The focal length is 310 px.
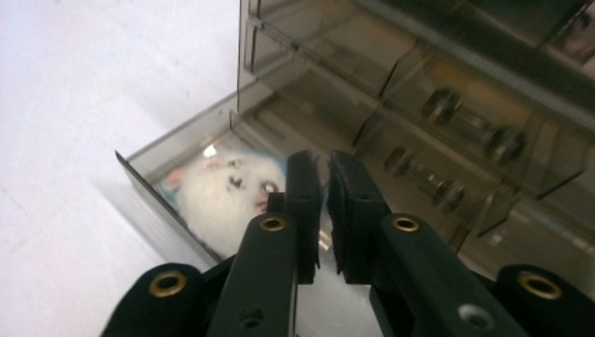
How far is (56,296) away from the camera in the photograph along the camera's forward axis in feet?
0.42

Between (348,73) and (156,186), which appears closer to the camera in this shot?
(348,73)

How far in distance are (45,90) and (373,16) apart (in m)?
0.20

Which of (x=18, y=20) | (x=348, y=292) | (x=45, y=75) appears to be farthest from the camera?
(x=18, y=20)

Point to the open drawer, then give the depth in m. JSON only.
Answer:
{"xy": [174, 150], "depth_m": 0.182}

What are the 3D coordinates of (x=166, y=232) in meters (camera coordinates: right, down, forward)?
(-0.066, 0.032, 0.153)

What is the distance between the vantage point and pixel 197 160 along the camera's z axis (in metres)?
0.18

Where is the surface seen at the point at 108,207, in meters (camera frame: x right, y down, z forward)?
(-0.096, 0.019, 0.156)

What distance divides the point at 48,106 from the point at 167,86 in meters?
0.07

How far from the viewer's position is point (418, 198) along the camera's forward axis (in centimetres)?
14.7

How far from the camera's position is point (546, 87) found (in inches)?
3.76

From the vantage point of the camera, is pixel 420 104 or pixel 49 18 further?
pixel 49 18

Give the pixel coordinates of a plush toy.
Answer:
(225, 193)

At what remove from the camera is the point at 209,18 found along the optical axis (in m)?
0.27

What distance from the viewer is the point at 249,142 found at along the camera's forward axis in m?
0.19

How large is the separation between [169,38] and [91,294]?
19.2 cm

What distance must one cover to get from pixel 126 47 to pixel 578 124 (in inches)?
10.40

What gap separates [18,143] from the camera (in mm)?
167

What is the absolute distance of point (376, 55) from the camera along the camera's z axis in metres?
0.12
